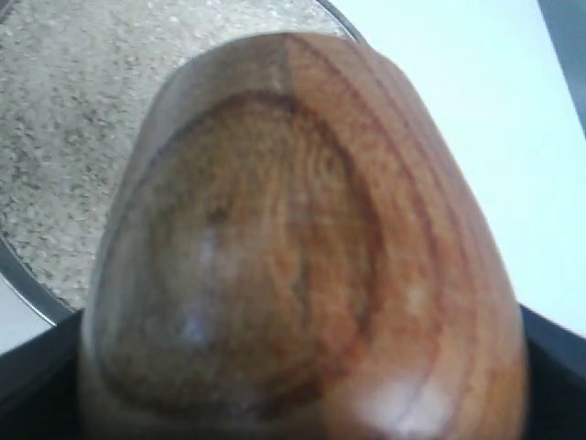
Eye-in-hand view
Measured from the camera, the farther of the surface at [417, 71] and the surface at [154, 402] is the surface at [417, 71].
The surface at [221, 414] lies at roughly 2.3 in from the camera.
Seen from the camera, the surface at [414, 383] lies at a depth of 2.4 in.
